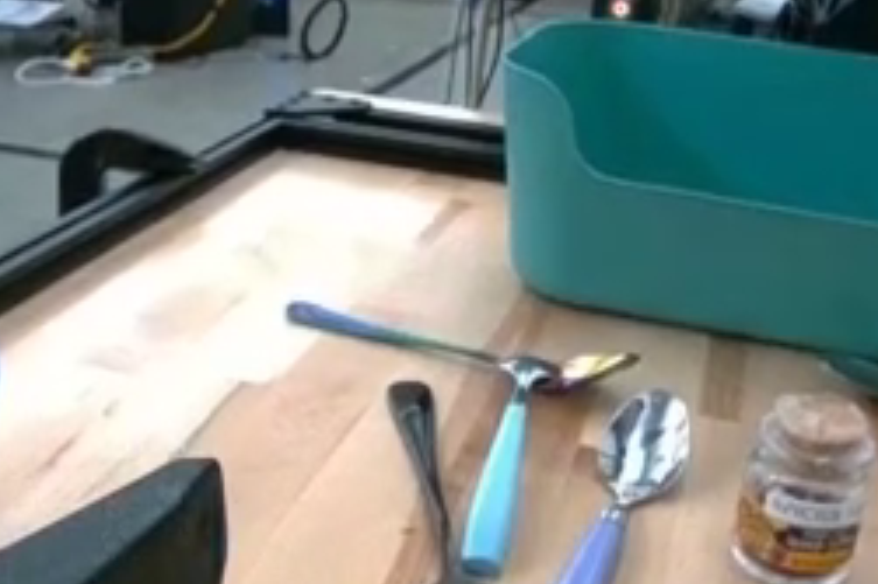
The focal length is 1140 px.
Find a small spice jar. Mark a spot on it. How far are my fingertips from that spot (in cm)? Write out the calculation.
Where the fingertips would meet: pixel (605, 504), depth ≈ 11.0 cm
Small spice jar: pixel (806, 491), depth ≈ 36.0 cm
Forward = object depth - fingertip depth = 36.0 - 11.0 = 25.0 cm
Right of the fingertips ≈ 8.7 cm
Down from the fingertips ≈ 4.0 cm
Total distance = √(forward² + right² + down²) = √(25.0² + 8.7² + 4.0²) = 26.8 cm
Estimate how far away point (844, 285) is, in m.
0.50
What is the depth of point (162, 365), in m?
0.49
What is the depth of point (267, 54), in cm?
482.4
